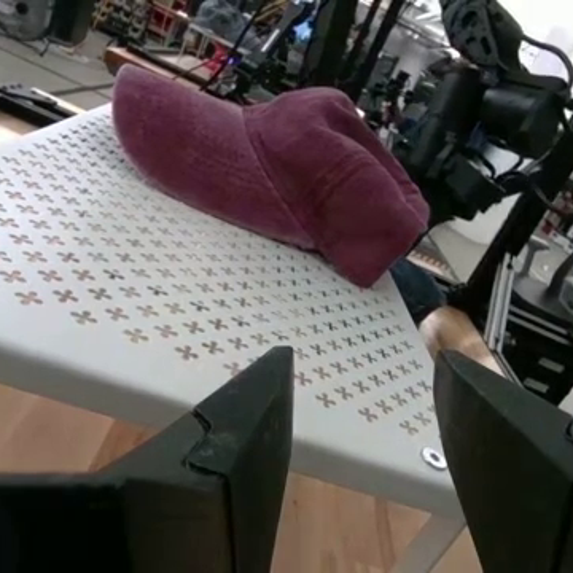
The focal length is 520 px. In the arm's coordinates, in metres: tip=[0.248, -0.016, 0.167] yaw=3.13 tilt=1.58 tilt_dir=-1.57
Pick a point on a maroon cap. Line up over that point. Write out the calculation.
Maroon cap: pixel (269, 159)
Going straight down, the gripper lands at: (282, 531)
Gap right in the picture ≈ -0.049 m
Gap up in the picture ≈ 0.200 m
Picture right, in the arm's axes = (cos(yaw), sin(yaw)) = (cos(3.13), sin(3.13)) = (-1.000, 0.012)
Picture up, in the arm's axes = (-sin(yaw), cos(yaw)) = (-0.012, -1.000)
Move = gap right × picture right + gap up × picture up = -0.049 × (-1.000, 0.012) + 0.200 × (-0.012, -1.000) = (0.047, -0.201) m
New position = tip + move = (0.248, -0.016) + (0.047, -0.201) = (0.295, -0.217) m
Distance to move = √(0.047² + (-0.201)²) = 0.206 m
Lined up before the move (within 0.02 m)? 0.206 ≥ 0.02, so no
